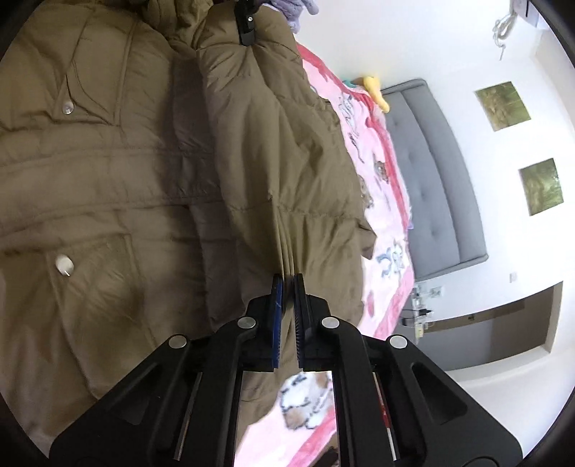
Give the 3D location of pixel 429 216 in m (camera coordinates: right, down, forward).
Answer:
(1.103, -0.087, 1.406)

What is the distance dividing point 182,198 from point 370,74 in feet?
5.637

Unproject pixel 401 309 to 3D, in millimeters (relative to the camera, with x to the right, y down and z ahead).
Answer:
(550, 382, 875)

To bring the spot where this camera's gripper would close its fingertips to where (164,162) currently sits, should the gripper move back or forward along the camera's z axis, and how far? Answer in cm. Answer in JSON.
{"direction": "forward", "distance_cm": 4.2}

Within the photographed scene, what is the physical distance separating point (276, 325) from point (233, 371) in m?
0.030

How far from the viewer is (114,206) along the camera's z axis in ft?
0.445

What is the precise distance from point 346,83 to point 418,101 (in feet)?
2.275

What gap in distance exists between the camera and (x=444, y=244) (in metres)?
1.365

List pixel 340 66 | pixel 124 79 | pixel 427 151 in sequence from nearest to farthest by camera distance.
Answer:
pixel 124 79 < pixel 340 66 < pixel 427 151

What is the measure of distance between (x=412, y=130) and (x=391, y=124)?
185mm

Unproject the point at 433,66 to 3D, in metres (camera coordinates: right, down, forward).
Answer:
(1.237, -1.326, 1.115)

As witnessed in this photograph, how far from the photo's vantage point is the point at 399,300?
0.865 m

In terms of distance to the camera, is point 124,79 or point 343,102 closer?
point 124,79

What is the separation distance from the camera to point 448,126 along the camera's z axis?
4.338ft

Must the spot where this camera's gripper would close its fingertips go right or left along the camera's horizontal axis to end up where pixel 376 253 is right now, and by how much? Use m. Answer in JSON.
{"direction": "right", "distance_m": 0.311}

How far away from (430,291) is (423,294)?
2.89 inches

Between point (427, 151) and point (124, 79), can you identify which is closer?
point (124, 79)

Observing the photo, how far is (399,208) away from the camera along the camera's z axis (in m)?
1.189

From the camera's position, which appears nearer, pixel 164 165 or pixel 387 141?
pixel 164 165

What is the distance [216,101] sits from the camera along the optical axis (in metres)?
0.143

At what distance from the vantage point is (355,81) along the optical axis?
1312 mm

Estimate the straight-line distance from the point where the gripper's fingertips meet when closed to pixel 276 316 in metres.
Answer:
0.041

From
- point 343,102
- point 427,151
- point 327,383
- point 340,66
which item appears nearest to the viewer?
point 327,383

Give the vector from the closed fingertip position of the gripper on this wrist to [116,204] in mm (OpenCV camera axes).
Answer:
(-133, -55, 7)

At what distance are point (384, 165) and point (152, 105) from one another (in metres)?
1.282

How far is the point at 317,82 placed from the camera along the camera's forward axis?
2.421 ft

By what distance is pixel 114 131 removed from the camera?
13.7 cm
